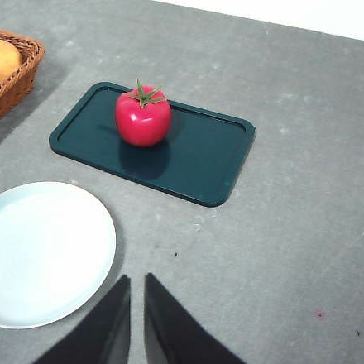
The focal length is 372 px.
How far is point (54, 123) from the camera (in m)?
0.563
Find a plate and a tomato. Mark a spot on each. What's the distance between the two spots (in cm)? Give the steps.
Plate: pixel (33, 253), depth ≈ 43.2 cm
Tomato: pixel (144, 116), depth ≈ 47.1 cm
Difference across the image ≈ 21.1 cm
Depth difference = 47.1 - 43.2 = 3.9 cm
Total distance = √(difference across the image² + depth difference²) = √(21.1² + 3.9²) = 21.5 cm
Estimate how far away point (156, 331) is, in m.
0.091
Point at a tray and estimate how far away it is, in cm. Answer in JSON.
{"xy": [196, 154], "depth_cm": 51.0}
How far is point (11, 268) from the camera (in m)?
0.422
